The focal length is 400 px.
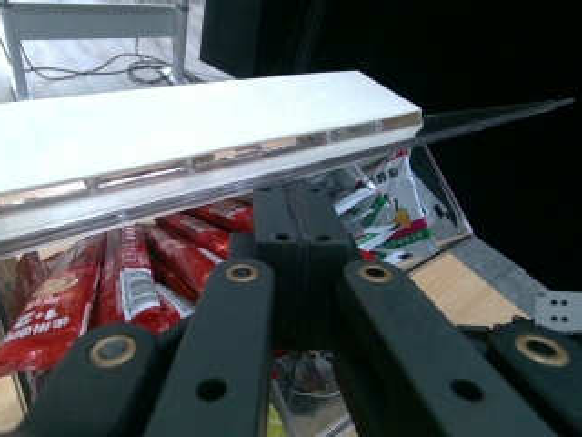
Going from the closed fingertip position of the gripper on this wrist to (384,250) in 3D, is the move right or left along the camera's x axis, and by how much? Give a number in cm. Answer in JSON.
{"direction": "right", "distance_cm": 5.7}

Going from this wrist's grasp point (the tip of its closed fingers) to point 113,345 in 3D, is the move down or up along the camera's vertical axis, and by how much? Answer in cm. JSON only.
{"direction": "down", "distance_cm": 1.7}

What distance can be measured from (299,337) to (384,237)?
0.528 feet

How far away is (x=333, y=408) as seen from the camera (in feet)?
0.969

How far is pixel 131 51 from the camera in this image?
2.319 meters

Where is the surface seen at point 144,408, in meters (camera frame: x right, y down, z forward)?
(-0.020, 0.026, 0.053)

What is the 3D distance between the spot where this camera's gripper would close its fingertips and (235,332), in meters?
0.055

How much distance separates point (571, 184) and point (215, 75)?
6.024 ft

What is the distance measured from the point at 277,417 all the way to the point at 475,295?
38.2 centimetres

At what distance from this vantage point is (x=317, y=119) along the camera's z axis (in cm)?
22.8

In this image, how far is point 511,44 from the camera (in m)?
1.095

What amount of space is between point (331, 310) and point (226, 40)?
1976 millimetres

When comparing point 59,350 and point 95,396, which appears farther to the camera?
point 59,350

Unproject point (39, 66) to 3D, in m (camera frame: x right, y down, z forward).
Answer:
(-1.295, -0.782, 1.922)

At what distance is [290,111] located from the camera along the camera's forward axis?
228 mm

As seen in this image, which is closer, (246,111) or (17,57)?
(246,111)

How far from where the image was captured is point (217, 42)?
190.6 cm

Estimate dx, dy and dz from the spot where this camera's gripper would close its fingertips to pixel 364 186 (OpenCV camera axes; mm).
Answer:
(46, -23, 147)

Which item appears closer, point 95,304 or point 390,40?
point 95,304

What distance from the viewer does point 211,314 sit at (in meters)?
0.064

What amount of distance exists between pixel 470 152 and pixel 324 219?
1419mm

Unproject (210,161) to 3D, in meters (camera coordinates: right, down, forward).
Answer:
(-0.038, -0.026, 0.180)

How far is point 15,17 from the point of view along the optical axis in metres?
1.464

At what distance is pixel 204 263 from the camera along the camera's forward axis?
155 mm

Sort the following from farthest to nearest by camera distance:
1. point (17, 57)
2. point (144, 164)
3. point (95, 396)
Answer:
point (17, 57), point (144, 164), point (95, 396)

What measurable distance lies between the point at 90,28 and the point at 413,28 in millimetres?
1344

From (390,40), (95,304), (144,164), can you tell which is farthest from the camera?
(390,40)
